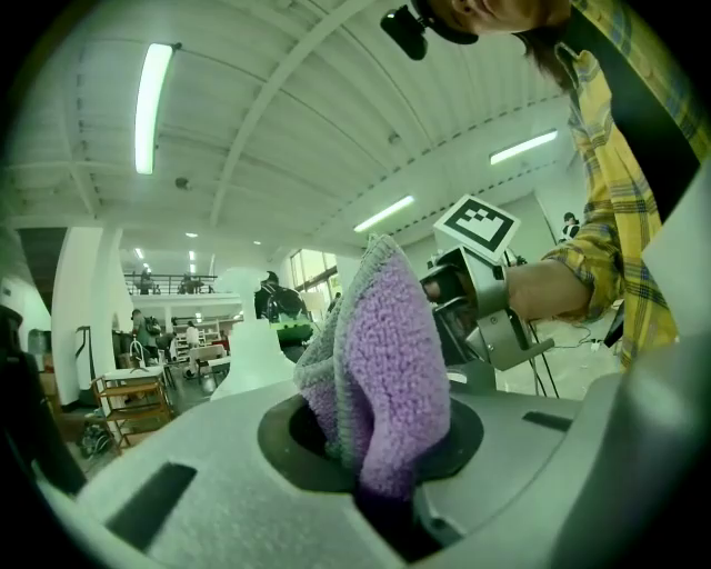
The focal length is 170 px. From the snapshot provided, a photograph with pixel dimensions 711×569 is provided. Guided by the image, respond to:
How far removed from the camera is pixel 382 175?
2.309 metres

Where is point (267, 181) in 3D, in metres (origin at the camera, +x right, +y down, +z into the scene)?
(-1.271, -1.400, 1.885)

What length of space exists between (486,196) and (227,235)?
5335mm

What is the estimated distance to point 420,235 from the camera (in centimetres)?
422.5

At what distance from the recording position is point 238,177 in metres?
1.636

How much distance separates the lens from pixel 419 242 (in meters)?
4.495

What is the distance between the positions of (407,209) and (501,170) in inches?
85.02

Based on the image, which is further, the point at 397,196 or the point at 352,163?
the point at 397,196

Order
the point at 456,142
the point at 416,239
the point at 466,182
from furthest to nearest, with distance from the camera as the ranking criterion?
the point at 416,239
the point at 466,182
the point at 456,142

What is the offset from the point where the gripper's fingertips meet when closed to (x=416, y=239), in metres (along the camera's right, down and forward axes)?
(1.461, -1.295, 4.234)

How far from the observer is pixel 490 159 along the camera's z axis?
5.405 ft

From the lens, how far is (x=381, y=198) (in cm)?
287.8

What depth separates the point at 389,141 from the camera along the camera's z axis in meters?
1.708

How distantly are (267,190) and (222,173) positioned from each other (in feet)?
2.335

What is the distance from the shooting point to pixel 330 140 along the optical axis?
1.558m

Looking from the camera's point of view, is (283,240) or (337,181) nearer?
(337,181)

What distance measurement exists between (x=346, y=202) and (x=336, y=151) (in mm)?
1108

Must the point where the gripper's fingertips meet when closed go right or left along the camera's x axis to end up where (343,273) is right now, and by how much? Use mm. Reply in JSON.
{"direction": "left", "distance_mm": 543}

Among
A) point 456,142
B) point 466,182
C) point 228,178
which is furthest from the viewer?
point 466,182

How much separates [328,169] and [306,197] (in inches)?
25.19

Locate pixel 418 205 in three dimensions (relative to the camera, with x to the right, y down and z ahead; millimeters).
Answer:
(1221, -1735, 3330)

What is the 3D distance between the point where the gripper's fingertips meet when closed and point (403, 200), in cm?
282.1

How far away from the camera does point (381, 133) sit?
5.185 ft

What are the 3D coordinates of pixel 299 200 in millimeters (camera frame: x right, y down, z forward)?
(-1004, -1372, 2462)

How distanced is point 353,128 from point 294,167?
2.848 ft

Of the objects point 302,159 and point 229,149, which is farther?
point 302,159
